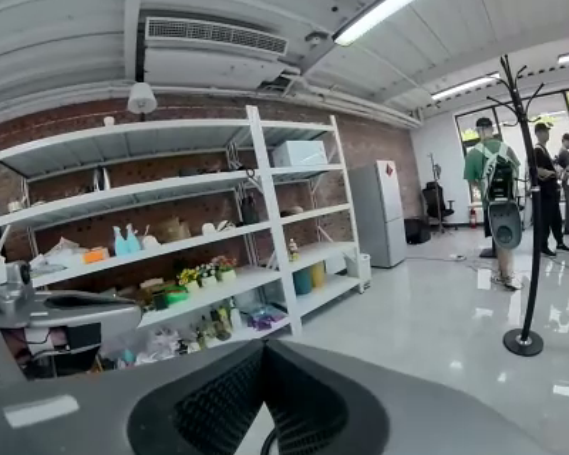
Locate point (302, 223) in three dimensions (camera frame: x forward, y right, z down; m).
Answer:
(2.543, 0.211, -0.044)

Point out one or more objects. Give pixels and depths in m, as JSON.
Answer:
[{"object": "brick wall", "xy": [98, 120], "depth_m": 1.408}]

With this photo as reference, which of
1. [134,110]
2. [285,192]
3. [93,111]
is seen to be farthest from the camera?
[285,192]

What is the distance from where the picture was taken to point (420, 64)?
2.412 m

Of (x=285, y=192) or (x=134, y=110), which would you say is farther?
(x=285, y=192)

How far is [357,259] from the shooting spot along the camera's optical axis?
2.148 meters

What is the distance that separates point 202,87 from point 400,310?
9.097 feet

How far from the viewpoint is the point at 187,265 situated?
1553mm

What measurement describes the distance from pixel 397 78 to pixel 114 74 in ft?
12.197

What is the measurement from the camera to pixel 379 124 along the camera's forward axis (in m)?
3.772

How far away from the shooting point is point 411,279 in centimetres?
222.3

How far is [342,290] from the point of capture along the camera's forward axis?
201.0cm

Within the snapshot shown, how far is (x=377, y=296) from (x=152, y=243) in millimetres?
2044

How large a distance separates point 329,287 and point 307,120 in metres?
2.132

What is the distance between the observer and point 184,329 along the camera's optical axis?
1634 mm

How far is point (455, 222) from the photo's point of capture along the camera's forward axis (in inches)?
164.11

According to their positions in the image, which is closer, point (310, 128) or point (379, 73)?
point (310, 128)

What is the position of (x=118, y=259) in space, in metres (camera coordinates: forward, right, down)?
(1.014, -0.939, 0.172)
